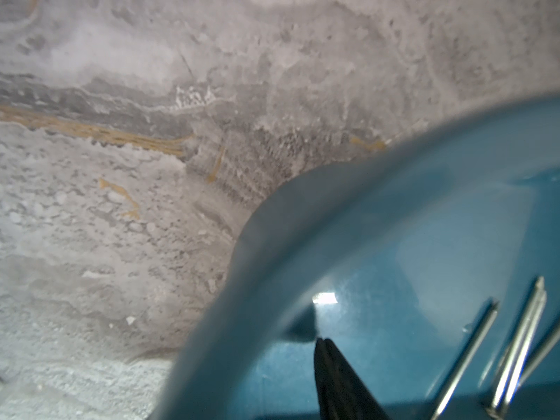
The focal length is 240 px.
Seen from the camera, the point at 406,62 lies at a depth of 8.2 centimetres.
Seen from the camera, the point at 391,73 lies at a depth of 8.2 centimetres.
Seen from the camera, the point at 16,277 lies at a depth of 7.6 centimetres.
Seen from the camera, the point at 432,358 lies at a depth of 11.4 centimetres.
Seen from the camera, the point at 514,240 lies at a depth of 10.1 centimetres.
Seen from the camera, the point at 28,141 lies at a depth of 6.7 centimetres.
